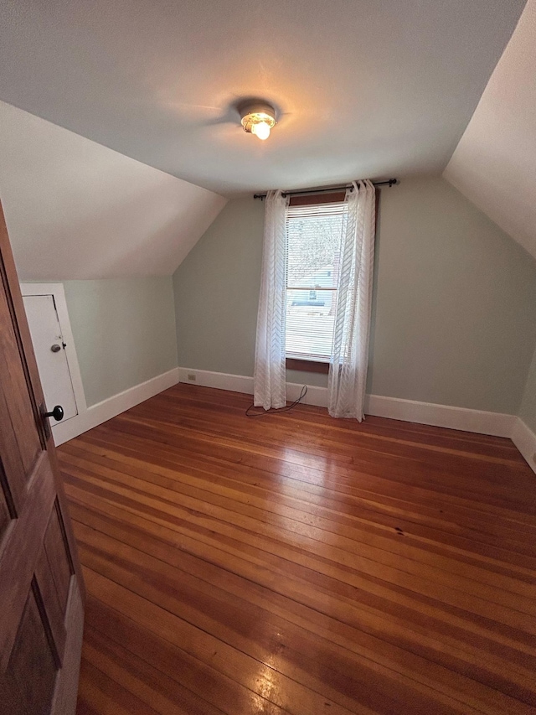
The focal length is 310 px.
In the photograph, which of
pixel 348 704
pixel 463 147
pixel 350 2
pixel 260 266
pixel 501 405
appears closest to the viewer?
pixel 350 2

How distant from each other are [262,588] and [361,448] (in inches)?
55.1

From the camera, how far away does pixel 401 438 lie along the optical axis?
2.70 meters

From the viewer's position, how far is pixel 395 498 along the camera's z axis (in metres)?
2.04

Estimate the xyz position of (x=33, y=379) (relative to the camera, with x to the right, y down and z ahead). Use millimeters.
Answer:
(-797, 74, 1042)

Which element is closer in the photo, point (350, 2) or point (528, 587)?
point (350, 2)

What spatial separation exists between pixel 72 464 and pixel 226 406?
148cm

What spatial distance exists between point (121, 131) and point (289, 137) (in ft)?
2.96

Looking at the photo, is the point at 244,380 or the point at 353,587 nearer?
the point at 353,587

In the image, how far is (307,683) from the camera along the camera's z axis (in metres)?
1.14

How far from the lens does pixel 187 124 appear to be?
156 cm

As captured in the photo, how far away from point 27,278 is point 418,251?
3162mm

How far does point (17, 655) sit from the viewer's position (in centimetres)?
75

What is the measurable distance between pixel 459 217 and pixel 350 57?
6.00 feet

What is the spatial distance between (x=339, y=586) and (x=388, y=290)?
2.29 metres

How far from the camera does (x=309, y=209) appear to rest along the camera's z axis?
2881 mm

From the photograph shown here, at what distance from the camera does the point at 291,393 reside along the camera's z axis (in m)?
3.43

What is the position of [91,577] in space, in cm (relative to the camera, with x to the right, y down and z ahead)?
(-88, 110, 153)

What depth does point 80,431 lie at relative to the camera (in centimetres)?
284

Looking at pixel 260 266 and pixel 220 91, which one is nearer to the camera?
pixel 220 91

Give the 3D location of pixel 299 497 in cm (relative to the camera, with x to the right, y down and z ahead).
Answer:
(21, 94, 205)

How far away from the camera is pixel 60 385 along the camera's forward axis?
2643 millimetres

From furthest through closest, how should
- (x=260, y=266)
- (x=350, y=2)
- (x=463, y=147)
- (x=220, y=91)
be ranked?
(x=260, y=266), (x=463, y=147), (x=220, y=91), (x=350, y=2)
